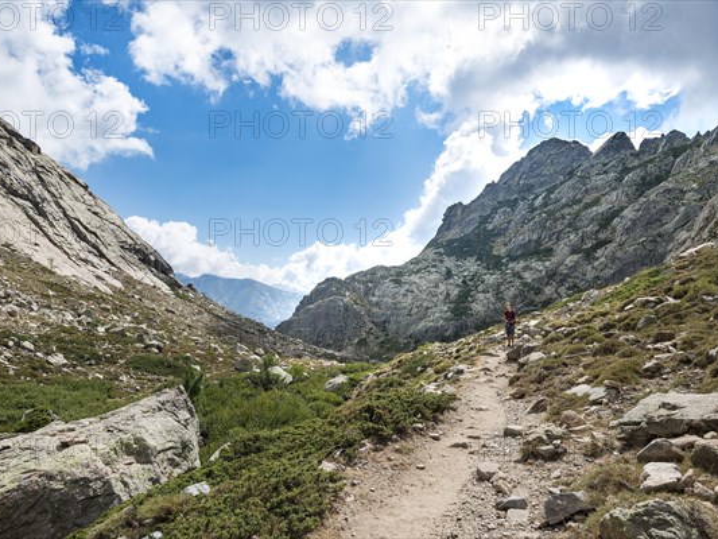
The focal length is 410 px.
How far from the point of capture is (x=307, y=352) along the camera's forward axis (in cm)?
7265

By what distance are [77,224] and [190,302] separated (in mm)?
22412

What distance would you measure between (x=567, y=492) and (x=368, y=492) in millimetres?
4227

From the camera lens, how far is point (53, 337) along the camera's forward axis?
95.1 feet

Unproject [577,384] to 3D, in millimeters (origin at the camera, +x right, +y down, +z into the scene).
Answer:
(7792, 4138, 15175)

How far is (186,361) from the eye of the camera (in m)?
33.4

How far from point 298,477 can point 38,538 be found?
695 centimetres

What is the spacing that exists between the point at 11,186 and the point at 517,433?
246 ft

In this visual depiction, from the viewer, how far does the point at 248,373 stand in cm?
2963

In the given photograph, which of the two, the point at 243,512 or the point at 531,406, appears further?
the point at 531,406

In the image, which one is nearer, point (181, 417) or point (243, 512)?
point (243, 512)

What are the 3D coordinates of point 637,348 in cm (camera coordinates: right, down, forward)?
(1072, 305, 1643)

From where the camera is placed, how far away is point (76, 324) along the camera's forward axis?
112 ft

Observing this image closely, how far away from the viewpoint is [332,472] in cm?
1020

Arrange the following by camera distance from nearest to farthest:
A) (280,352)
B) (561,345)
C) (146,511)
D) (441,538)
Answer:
1. (441,538)
2. (146,511)
3. (561,345)
4. (280,352)

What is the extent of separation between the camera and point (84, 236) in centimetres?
6648

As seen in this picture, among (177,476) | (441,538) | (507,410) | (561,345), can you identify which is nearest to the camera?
(441,538)

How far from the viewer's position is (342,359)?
3048 inches

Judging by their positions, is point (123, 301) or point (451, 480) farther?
point (123, 301)

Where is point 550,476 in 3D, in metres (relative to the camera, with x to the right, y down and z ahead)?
(4.24, 4.61, 9.40)

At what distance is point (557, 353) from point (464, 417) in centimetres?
687

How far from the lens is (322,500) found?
29.0ft

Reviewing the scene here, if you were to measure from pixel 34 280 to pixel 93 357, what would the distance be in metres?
18.2
